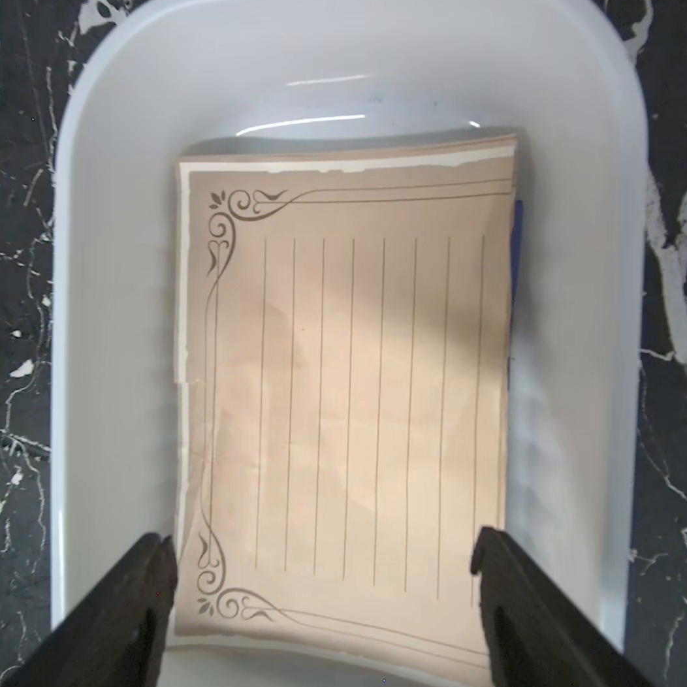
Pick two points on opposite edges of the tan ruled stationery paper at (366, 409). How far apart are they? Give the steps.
Physical size ≈ 12.1 cm
Edge pixels: (181, 405), (505, 412)
Size in pixels = sqrt((505 - 181)^2 + (412 - 405)^2) = 324 px
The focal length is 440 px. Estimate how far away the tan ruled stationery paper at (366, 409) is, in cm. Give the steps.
Depth = focal length * physical size / size in pixels = 440 * 12.1 / 324 = 16.4 cm
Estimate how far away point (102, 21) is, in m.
0.208
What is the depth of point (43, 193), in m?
0.218
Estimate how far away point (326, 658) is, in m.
0.175
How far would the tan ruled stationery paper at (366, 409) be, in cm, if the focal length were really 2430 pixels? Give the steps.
Depth = focal length * physical size / size in pixels = 2430 * 12.1 / 324 = 90.8 cm
